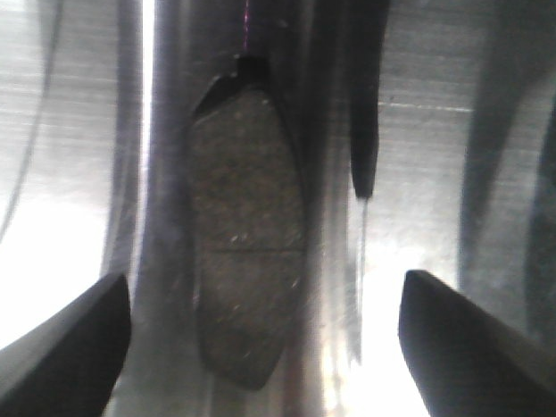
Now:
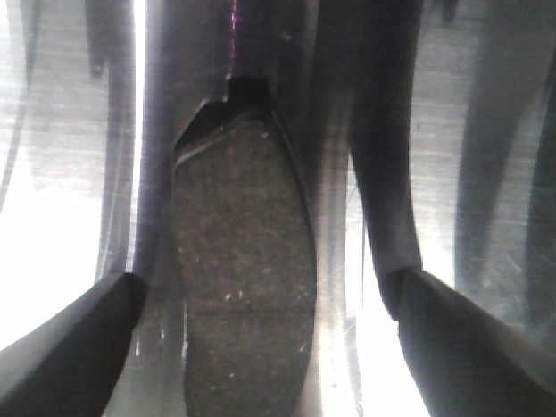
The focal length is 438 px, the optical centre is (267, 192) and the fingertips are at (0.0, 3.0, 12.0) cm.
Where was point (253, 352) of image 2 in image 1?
[254, 287]
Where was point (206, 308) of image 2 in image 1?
[216, 248]
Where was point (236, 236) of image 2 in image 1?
[242, 186]
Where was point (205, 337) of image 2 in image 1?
[214, 274]
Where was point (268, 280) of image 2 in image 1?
[267, 224]
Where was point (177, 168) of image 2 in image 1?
[195, 129]
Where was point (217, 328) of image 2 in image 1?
[224, 266]
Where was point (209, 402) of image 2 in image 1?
[216, 332]
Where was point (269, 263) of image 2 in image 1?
[268, 210]
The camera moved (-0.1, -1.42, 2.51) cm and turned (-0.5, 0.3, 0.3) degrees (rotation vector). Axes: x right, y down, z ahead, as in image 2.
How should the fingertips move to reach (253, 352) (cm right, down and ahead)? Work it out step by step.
In image 1: (254, 287)
Lens distortion: small
Without the rotation = (254, 287) rotated by (0.5, -0.3, -0.3) degrees = (252, 283)
Parallax in y = 283 − 352 = -69 px
Pixels from centre = 283 − 192 = 91 px
Depth = (focal length × move down − pixels from centre × move ahead) ÷ parallax = (438 × (-1.42) − 91 × 2.51) ÷ (-69) = (-621.96 − 228.41) ÷ (-69) = -850.37 ÷ (-69) = 12.3 cm
Right of the camera = (x − centre x) × depth ÷ focal length = (253 − 267) × 12.3 ÷ 438 = -0.4 cm
Down from the camera = (y − centre y) × depth ÷ focal length = (352 − 192) × 12.3 ÷ 438 = 4.5 cm
Offset = (right, down, depth) − fingertips = (-0.4, 4.5, 12.3) − (0.0, 3.0, 12.0) = (-0.4, 1.5, 0.3) cm
Between the fingers? maybe
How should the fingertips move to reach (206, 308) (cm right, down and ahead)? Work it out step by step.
In image 1: (216, 248)
Lens distortion: small
Without the rotation = (216, 248) rotated by (0.5, -0.3, -0.3) degrees = (214, 244)
Parallax in y = 244 − 308 = -64 px
Pixels from centre = 244 − 192 = 52 px
Depth = (focal length × move down − pixels from centre × move ahead) ÷ parallax = (438 × (-1.42) − 52 × 2.51) ÷ (-64) = (-621.96 − 130.52) ÷ (-64) = -752.48 ÷ (-64) = 11.8 cm
Right of the camera = (x − centre x) × depth ÷ focal length = (206 − 267) × 11.8 ÷ 438 = -1.6 cm
Down from the camera = (y − centre y) × depth ÷ focal length = (308 − 192) × 11.8 ÷ 438 = 3.1 cm
Offset = (right, down, depth) − fingertips = (-1.6, 3.1, 11.8) − (0.0, 3.0, 12.0) = (-1.6, 0.1, -0.2) cm
Between the fingers? yes
